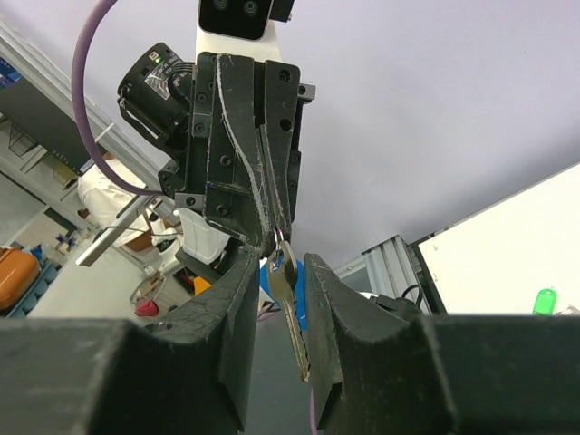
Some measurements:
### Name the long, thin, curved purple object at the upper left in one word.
cable

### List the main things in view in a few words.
robot grippers, silver key, blue item, purple cable, green object, white surface

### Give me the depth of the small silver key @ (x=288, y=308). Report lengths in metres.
0.145 meters

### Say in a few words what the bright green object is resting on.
on the white surface

